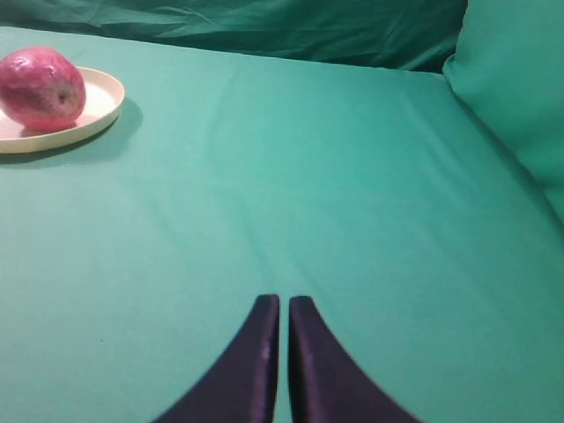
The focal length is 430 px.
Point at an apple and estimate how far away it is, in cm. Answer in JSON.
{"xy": [41, 85], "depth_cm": 39.7}
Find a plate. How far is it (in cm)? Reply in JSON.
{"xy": [104, 90], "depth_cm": 51.7}
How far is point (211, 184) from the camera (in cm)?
39.8
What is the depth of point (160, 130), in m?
0.469
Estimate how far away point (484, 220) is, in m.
0.381
